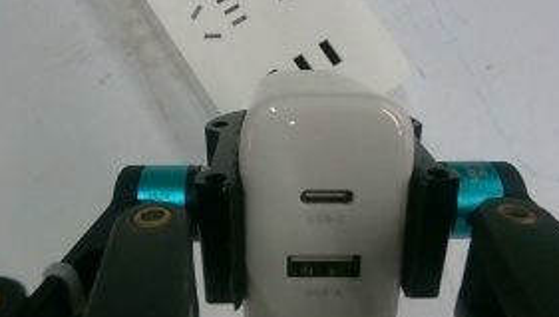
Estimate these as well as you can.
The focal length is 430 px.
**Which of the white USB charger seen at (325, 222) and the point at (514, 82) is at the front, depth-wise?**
the white USB charger seen at (325, 222)

